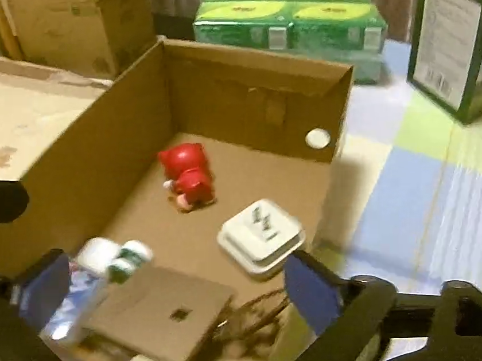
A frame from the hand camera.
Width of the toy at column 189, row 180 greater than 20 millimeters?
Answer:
Yes
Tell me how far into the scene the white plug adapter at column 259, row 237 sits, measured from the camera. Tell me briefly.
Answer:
361 millimeters or so.
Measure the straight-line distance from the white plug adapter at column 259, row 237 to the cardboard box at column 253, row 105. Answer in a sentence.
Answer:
The distance is about 156 millimeters.
